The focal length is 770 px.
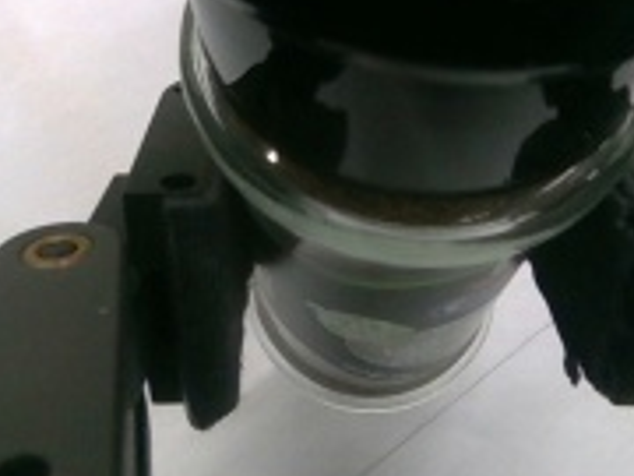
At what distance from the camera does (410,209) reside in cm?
7.4

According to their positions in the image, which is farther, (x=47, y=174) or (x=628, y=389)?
(x=47, y=174)

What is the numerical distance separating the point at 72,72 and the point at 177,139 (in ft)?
0.416

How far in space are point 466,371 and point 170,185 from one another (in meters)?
0.105

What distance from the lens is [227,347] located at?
90 mm

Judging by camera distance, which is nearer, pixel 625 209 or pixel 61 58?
pixel 625 209

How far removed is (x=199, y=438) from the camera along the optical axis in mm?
167

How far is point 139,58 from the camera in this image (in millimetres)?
210

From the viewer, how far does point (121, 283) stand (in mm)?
75

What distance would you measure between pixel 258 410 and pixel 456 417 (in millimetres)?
43

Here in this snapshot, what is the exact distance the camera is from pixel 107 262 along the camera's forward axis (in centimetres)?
7.8

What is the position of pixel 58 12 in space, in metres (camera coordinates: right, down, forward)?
(-0.074, -0.064, 0.217)

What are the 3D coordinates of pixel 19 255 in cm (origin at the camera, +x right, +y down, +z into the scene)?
(-3.1, 0.2, 8.0)

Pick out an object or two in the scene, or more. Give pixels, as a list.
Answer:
- small glass jar (420,135)

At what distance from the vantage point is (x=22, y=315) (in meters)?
0.070

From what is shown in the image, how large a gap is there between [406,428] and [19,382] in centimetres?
11.8

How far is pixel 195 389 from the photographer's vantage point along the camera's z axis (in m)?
0.091
